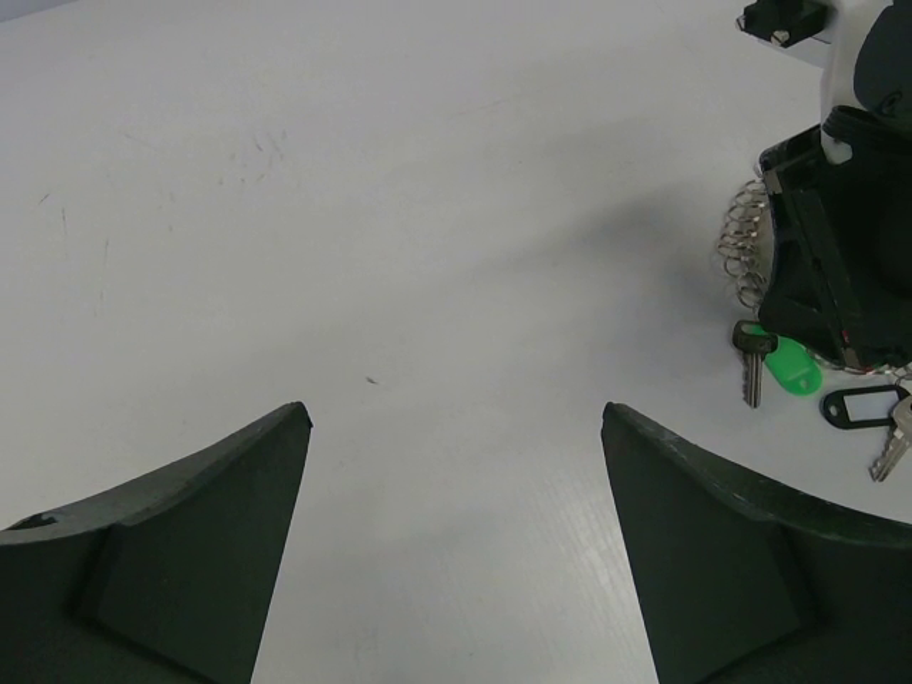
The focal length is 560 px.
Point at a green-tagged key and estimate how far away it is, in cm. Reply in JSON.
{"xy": [793, 366], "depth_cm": 30.4}
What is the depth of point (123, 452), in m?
0.32
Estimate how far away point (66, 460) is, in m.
0.32
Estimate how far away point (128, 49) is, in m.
0.44
